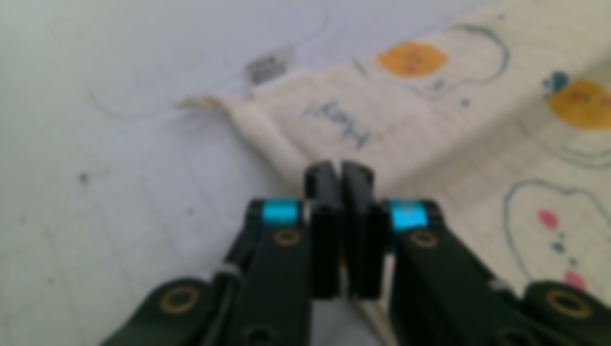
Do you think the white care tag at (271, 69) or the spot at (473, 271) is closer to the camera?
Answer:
The spot at (473, 271).
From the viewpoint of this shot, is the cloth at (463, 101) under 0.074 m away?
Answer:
No.
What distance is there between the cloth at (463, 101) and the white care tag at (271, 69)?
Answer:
Approx. 0.09 m.
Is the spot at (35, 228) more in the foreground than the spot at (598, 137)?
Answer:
Yes.
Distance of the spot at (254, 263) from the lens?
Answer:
Approx. 0.06 m.
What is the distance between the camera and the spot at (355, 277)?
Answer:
Approx. 0.08 m.
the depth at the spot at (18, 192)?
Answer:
Approx. 0.13 m.
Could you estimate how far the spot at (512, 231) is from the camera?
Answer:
Approx. 0.13 m.
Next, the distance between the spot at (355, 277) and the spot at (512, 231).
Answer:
Approx. 0.08 m.
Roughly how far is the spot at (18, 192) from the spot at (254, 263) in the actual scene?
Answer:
Approx. 0.13 m.
